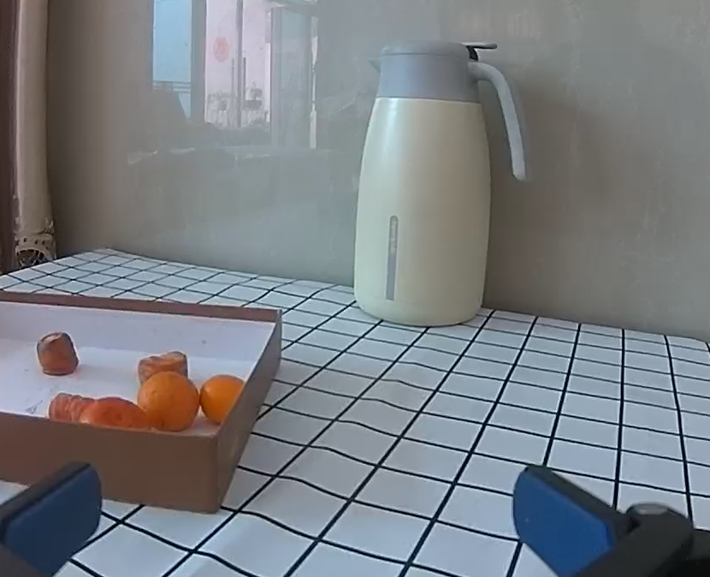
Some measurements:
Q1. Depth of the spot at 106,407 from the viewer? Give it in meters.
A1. 0.338

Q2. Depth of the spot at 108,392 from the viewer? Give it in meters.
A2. 0.432

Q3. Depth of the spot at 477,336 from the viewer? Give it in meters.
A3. 0.591

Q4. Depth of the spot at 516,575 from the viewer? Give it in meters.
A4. 0.272

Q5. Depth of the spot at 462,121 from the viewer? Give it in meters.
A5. 0.576

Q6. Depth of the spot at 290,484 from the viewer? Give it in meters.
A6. 0.344

